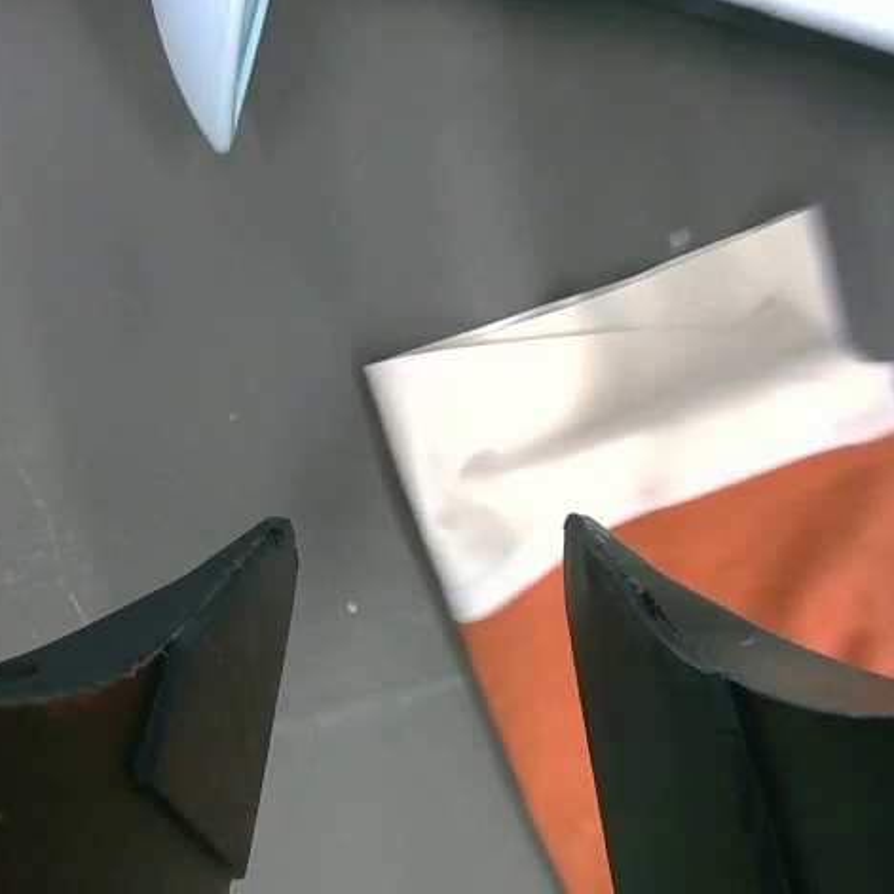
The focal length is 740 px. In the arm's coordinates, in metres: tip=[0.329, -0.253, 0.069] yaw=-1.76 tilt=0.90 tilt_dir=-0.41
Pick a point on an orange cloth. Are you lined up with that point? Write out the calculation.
Orange cloth: pixel (822, 547)
Going straight down, the gripper lands at: (372, 509)
Offset right in the image ≈ 0.139 m
Offset up in the image ≈ -0.014 m
Image right, in the arm's axes = (cos(yaw), sin(yaw)) = (cos(-1.76), sin(-1.76)) = (-0.188, -0.982)
Image up, in the arm's axes = (-sin(yaw), cos(yaw)) = (0.982, -0.188)
Move = offset right × image right + offset up × image up = 0.139 × (-0.188, -0.982) + (-0.014) × (0.982, -0.188) = (-0.040, -0.134) m
Target = tip + move = (0.329, -0.253) + (-0.040, -0.134) = (0.289, -0.387) m
Length of the move = √((-0.040)² + (-0.134)²) = 0.140 m
Lined up (within 0.02 m)? 0.140 ≥ 0.02, so no
